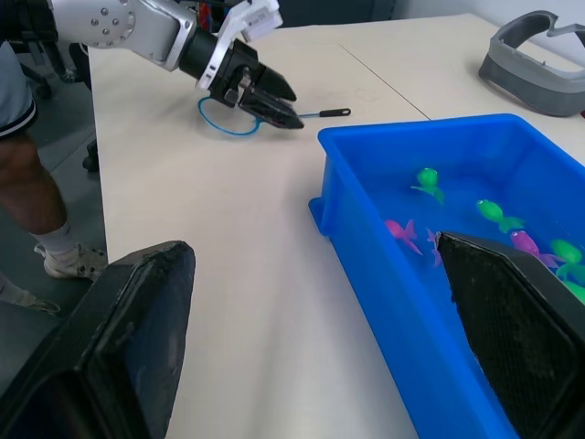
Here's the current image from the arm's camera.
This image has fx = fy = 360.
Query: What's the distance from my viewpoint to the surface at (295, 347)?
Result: 251 millimeters
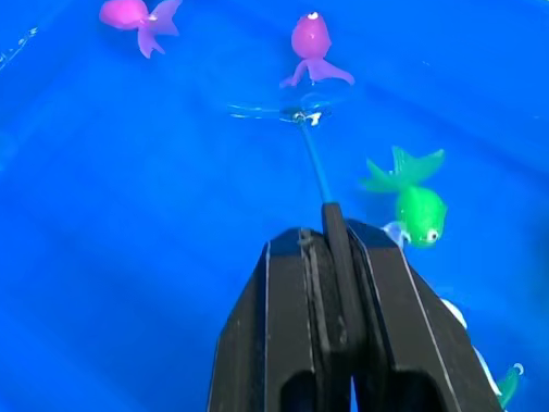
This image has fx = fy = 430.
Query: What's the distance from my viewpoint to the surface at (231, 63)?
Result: 211 millimeters
